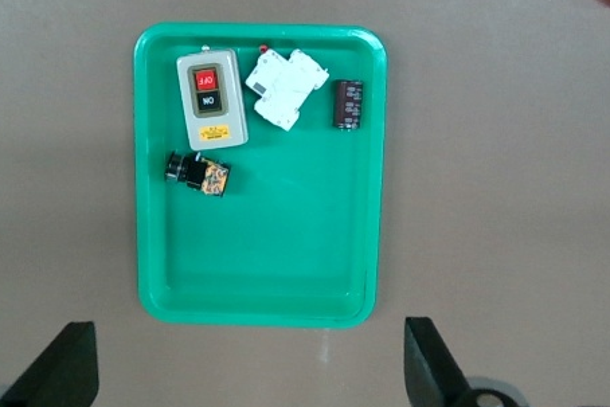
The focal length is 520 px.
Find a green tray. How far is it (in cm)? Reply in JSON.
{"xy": [277, 253], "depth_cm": 59.9}
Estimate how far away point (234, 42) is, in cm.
55.4
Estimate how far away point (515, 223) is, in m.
0.589
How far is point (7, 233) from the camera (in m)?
0.606
